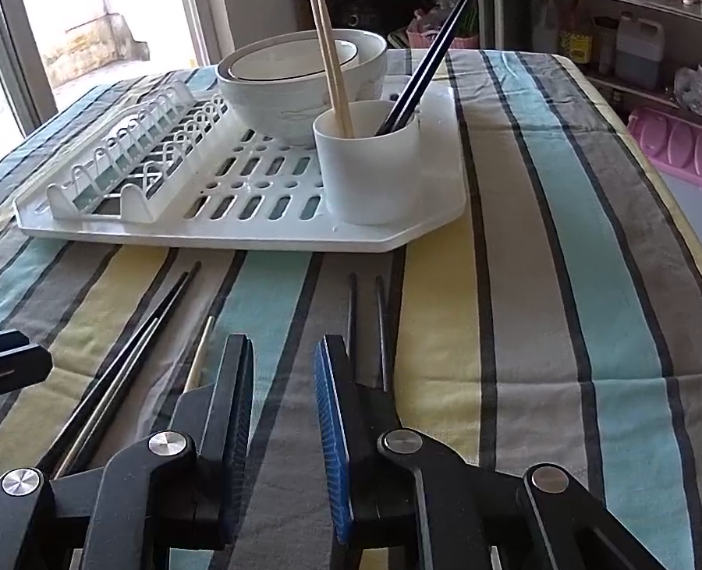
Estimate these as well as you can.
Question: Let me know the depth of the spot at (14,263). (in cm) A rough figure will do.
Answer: It's roughly 33 cm from the lens.

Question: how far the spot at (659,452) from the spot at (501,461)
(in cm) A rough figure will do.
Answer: Roughly 8 cm in a straight line.

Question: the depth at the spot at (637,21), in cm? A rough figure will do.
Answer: Roughly 111 cm from the viewpoint.

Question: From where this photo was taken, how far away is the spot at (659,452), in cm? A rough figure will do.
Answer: The spot at (659,452) sits about 19 cm away.

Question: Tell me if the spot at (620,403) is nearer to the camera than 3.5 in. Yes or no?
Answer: no

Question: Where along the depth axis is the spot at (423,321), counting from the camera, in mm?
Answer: Maybe 262 mm.

